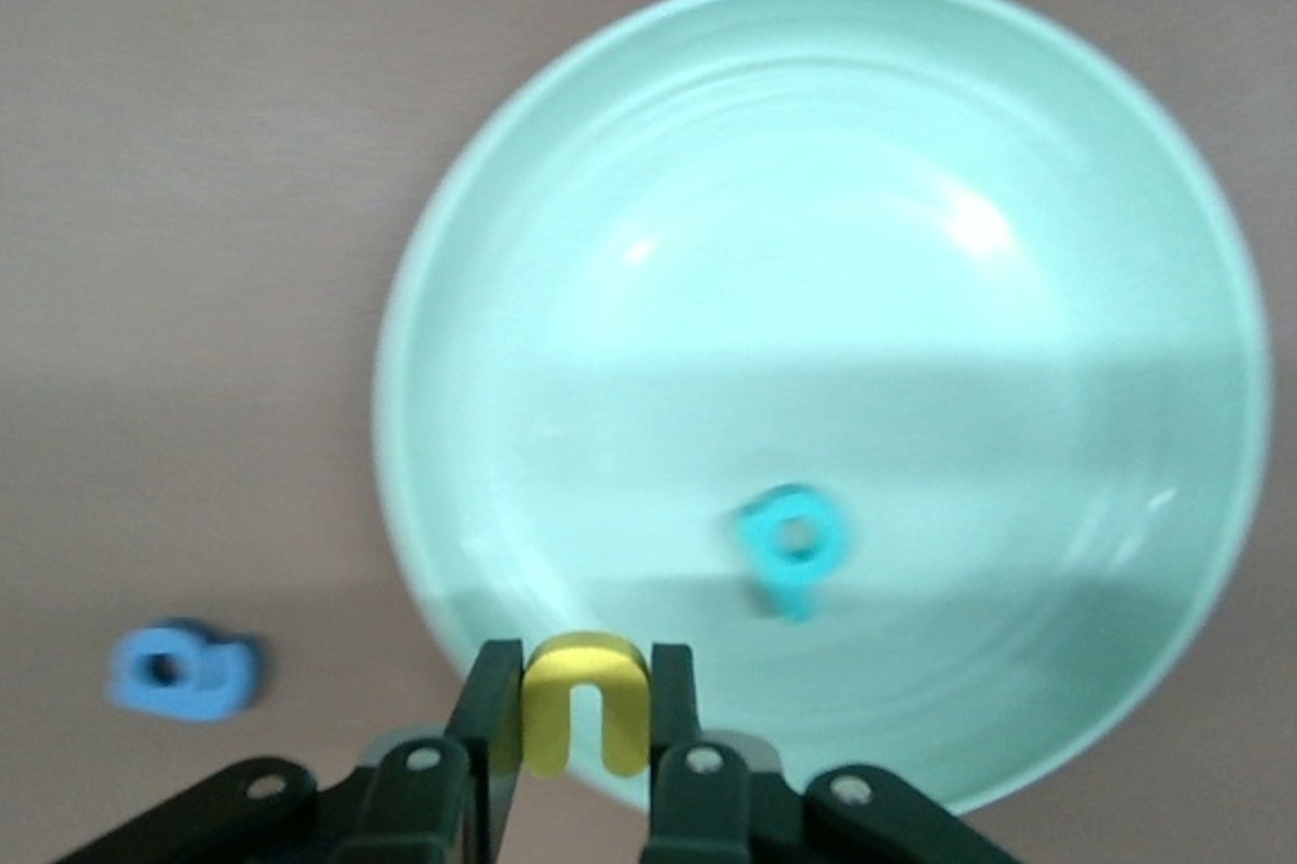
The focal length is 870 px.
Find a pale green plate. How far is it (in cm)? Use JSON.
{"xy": [849, 232], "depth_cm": 21.2}
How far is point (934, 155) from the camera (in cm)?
20.7
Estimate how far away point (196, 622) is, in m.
0.228
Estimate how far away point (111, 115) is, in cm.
21.3
